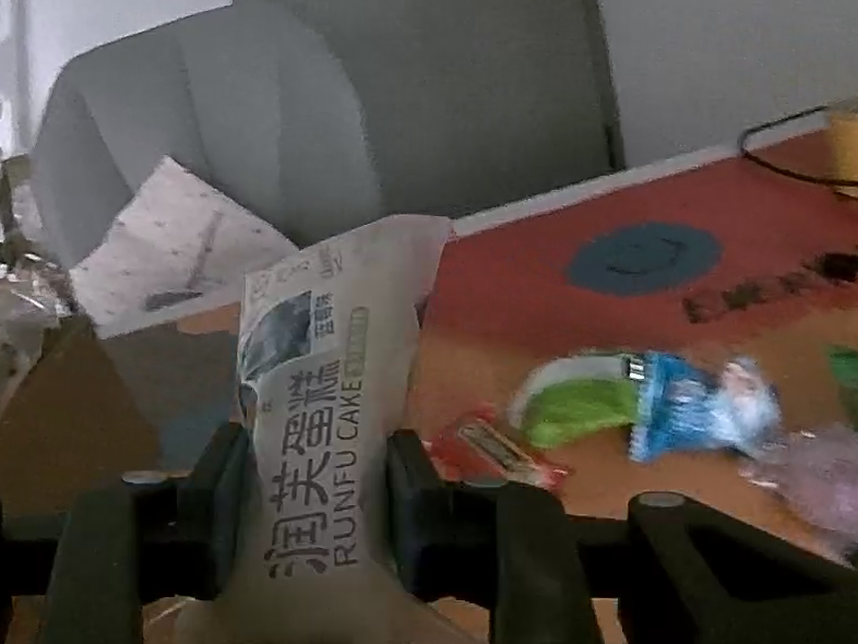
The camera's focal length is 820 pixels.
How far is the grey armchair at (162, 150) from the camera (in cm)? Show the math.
Actual span ≈ 46.2 cm
Edges: (33, 183), (359, 102)
Span in the image = √((359 - 33)² + (183 - 102)²) = 336 px
Depth = focal length · actual span / span in the image = 820 · 46.2 / 336 = 112.8 cm
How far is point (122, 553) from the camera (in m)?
0.08
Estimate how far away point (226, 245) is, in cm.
109.3
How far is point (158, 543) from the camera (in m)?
0.10
